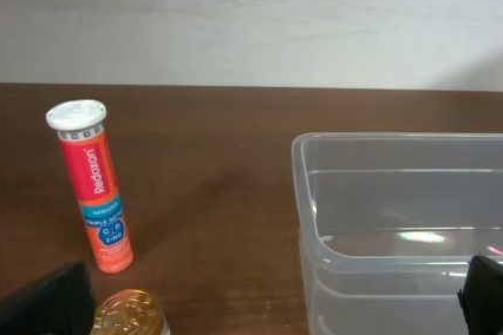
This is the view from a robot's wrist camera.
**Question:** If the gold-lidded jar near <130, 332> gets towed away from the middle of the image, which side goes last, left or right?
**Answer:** Right.

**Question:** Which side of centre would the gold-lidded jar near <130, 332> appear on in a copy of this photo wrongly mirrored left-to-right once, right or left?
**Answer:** Right.

